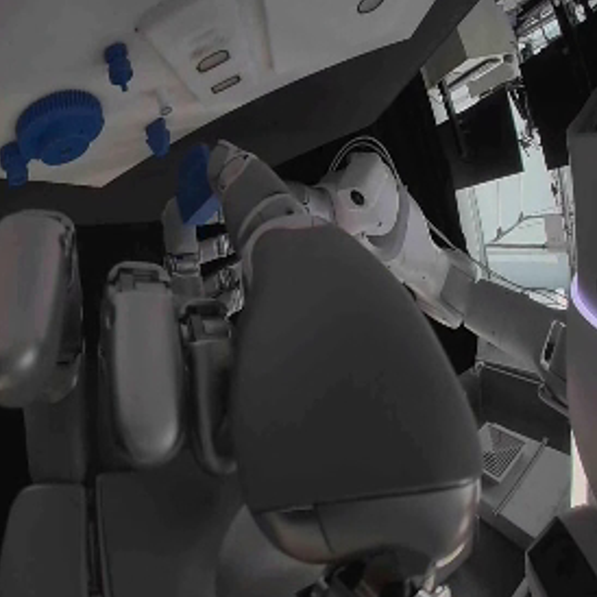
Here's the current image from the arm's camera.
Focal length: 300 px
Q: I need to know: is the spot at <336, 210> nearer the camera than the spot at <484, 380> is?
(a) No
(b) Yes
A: b
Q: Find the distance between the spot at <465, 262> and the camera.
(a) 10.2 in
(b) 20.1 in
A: b
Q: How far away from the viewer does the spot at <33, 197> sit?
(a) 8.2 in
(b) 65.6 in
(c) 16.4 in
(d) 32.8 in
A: a
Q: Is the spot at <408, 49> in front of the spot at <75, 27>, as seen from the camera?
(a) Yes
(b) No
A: b
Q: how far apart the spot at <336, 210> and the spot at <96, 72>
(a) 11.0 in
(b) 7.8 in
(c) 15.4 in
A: a
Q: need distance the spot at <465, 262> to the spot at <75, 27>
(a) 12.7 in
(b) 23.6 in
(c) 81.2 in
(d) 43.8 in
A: b
